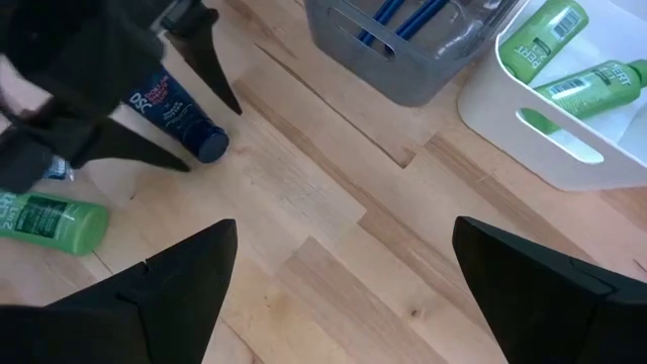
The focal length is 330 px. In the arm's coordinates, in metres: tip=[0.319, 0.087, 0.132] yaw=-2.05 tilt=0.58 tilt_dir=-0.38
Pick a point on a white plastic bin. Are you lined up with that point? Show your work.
White plastic bin: at (589, 157)
Spot straight below the gripper: (348, 245)
Gap right in the picture: about 0.157 m
Gap up in the picture: about 0.056 m
Picture right, in the arm's axes = (cos(yaw), sin(yaw)) = (cos(-2.05), sin(-2.05)) = (-0.461, -0.887)
Picture up, in the arm's axes = (-sin(yaw), cos(yaw)) = (0.887, -0.461)
Move = gap right * picture right + gap up * picture up = 0.157 * (-0.461, -0.887) + 0.056 * (0.887, -0.461) = (-0.023, -0.165) m
Target = tip + move = (0.319, 0.087) + (-0.023, -0.165) = (0.296, -0.078) m
Length of the move = sqrt((-0.023)^2 + (-0.165)^2) = 0.167 m
Lined up (within 0.02 m)? 0.167 >= 0.02, so no
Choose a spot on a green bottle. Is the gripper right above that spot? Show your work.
Green bottle: at (57, 222)
Spot straight below the gripper: (348, 245)
Gap right in the picture: about -0.201 m
Gap up in the picture: about 0.014 m
Picture right, in the arm's axes = (cos(yaw), sin(yaw)) = (cos(-2.05), sin(-2.05)) = (-0.461, -0.887)
Picture up, in the arm's axes = (-sin(yaw), cos(yaw)) = (0.887, -0.461)
Move = gap right * picture right + gap up * picture up = -0.201 * (-0.461, -0.887) + 0.014 * (0.887, -0.461) = (0.105, 0.172) m
Target = tip + move = (0.319, 0.087) + (0.105, 0.172) = (0.424, 0.259) m
Length of the move = sqrt(0.105^2 + 0.172^2) = 0.202 m
Lined up (within 0.02 m)? 0.202 >= 0.02, so no
